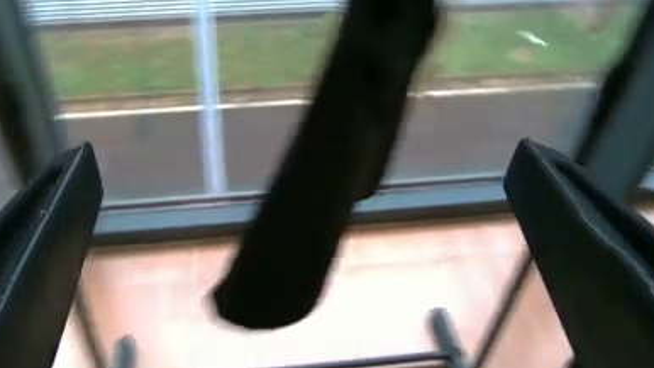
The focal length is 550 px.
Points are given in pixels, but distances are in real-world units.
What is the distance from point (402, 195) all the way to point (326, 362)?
0.542 m

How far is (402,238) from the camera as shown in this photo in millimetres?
1597

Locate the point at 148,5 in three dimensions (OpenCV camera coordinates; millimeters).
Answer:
(-386, -382, 1155)

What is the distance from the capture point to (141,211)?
148.2 cm

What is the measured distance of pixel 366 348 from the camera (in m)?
1.329

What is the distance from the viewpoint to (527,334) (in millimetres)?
1412

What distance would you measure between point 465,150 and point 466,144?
0.053ft

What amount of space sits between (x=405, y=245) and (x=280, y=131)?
0.477m

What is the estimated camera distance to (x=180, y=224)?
4.777 feet

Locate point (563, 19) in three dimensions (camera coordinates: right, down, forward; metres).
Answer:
(0.547, -0.386, 1.368)

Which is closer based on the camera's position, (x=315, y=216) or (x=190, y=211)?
(x=315, y=216)

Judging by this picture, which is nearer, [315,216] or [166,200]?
[315,216]

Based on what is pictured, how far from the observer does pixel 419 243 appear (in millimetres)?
1588

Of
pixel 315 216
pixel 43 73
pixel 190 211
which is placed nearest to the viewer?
pixel 315 216

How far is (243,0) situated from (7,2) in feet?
1.544

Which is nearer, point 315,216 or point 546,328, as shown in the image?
point 315,216

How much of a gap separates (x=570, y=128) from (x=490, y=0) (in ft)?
1.634

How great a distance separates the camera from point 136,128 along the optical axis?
1.343 meters

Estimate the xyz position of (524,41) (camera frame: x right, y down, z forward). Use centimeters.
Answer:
(46.5, -34.1, 138.7)

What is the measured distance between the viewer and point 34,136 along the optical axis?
111.7cm

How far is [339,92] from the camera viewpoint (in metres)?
0.475

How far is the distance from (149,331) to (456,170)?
94.5 centimetres

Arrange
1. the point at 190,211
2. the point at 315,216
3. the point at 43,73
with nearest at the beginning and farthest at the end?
1. the point at 315,216
2. the point at 43,73
3. the point at 190,211
